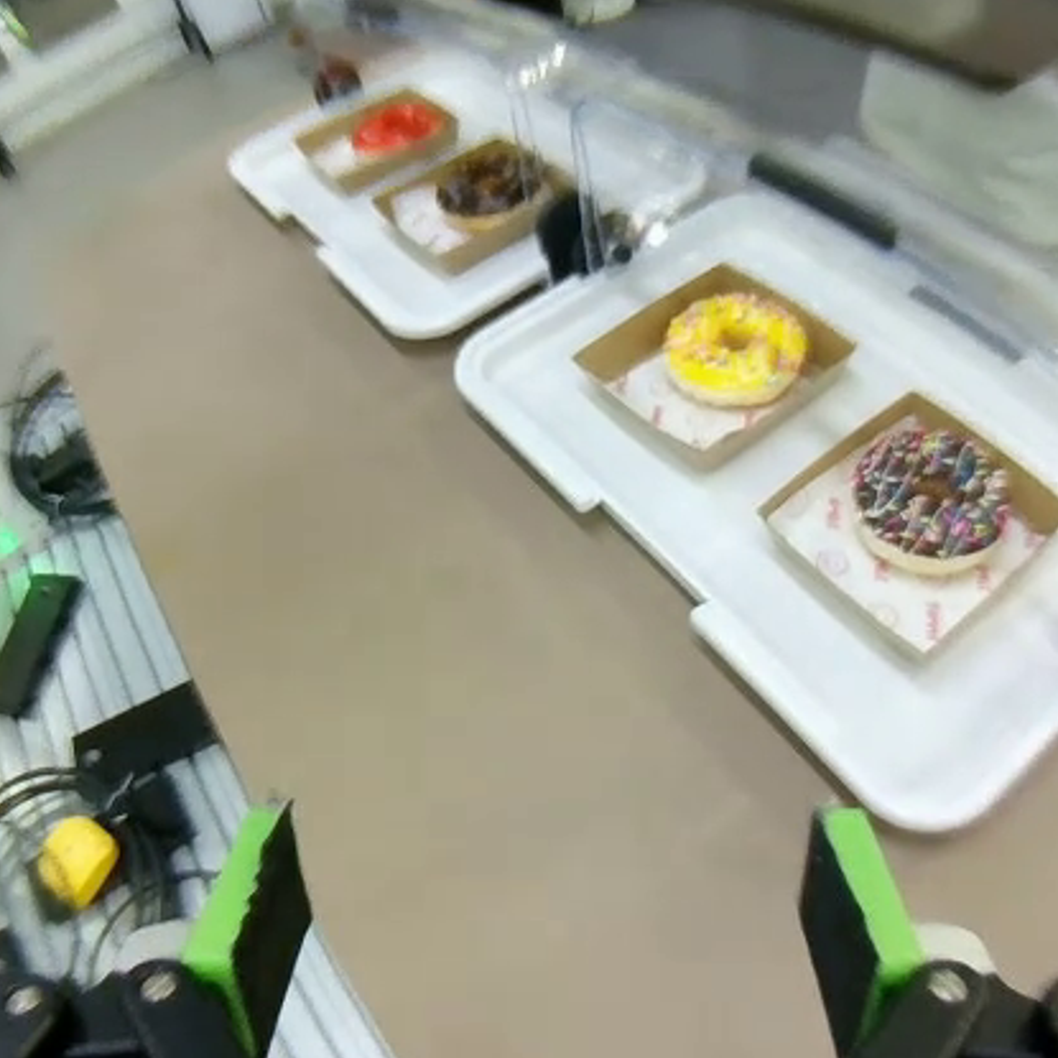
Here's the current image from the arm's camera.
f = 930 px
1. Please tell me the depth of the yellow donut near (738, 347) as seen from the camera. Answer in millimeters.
590 millimeters.
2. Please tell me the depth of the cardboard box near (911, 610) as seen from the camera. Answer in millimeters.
479 millimeters.
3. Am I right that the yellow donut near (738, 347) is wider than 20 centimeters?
Nope.
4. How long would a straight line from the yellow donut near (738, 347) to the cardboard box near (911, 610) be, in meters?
0.215 meters.
